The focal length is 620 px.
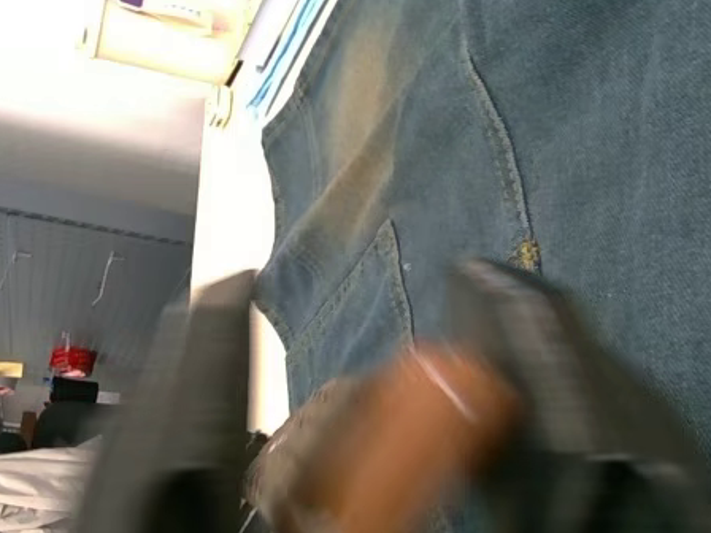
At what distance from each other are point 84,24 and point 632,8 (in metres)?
0.719

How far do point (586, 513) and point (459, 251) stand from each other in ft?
0.684

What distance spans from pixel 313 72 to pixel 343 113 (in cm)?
6.9

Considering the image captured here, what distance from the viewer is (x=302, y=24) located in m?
0.503

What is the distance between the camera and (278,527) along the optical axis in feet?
0.251

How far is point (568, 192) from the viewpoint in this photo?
217mm

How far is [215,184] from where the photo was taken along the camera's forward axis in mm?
753

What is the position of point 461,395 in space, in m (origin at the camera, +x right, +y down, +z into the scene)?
(0.012, 0.014, 0.069)

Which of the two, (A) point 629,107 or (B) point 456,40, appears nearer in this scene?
(A) point 629,107

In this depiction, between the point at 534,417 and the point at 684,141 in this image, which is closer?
the point at 534,417

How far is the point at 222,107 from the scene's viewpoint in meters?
0.767

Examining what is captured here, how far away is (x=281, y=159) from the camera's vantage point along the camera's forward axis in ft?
1.682

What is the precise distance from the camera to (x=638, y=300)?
181 mm

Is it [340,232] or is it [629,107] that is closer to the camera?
[629,107]

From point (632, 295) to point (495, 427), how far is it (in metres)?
0.132

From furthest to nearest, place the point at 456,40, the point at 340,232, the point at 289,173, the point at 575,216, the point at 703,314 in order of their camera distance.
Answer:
the point at 289,173 → the point at 340,232 → the point at 456,40 → the point at 575,216 → the point at 703,314

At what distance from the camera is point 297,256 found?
41.4cm

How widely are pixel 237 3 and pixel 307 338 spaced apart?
550 mm

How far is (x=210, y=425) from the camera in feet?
0.206

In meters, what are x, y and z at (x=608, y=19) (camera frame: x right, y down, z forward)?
(0.084, -0.082, 0.209)

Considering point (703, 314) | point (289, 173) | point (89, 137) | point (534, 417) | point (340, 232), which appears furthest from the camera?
point (89, 137)

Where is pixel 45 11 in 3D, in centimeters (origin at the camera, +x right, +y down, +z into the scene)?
(-40.4, -33.1, 79.2)

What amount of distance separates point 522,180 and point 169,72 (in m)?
0.652
